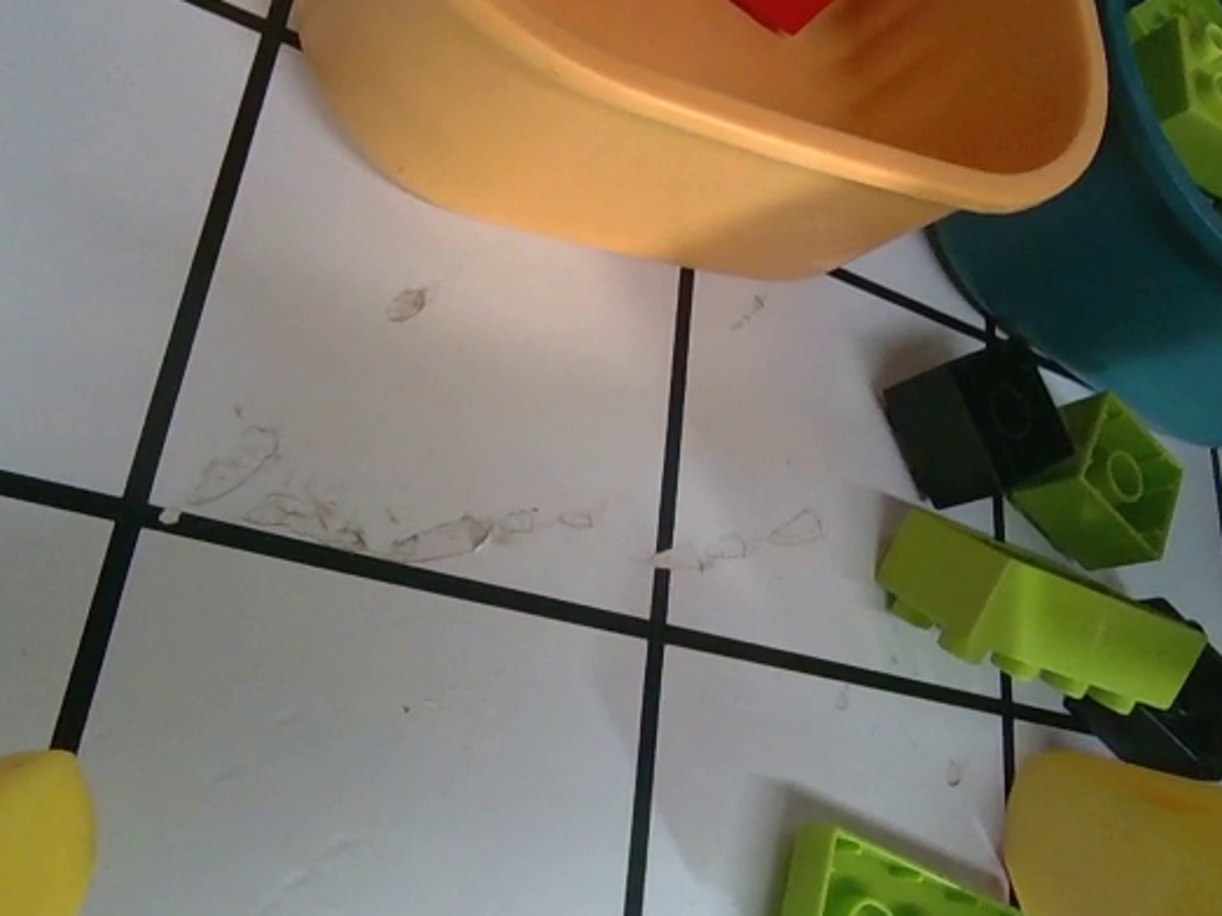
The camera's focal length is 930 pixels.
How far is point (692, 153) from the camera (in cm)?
14.7
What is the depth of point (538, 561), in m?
0.176
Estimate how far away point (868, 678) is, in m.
0.204
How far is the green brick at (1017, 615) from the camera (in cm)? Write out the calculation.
Real span ≈ 6.9 cm
Opposite edges: (886, 556), (1178, 687)
Span in the image = sqrt((1178 - 886)^2 + (687 - 556)^2) = 320 px
Depth = focal length * real span / span in the image = 930 * 6.9 / 320 = 20.1 cm
